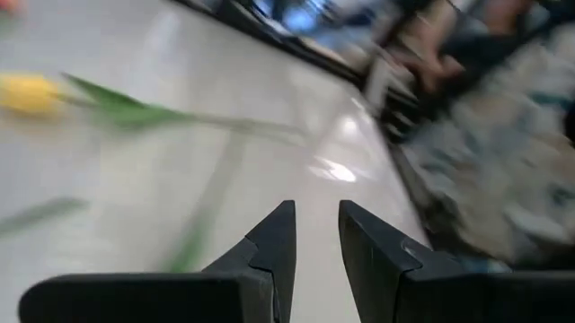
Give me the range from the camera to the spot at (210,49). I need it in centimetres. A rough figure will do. Its depth is about 52 centimetres.
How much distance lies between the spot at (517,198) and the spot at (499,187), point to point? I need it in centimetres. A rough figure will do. About 10 centimetres apart.
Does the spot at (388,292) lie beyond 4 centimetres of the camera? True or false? true
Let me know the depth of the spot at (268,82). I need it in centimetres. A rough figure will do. It's roughly 54 centimetres from the lens.
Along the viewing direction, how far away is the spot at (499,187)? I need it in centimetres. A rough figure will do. It's roughly 148 centimetres from the lens.
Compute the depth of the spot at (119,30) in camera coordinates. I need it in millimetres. Estimated at 425 millimetres.
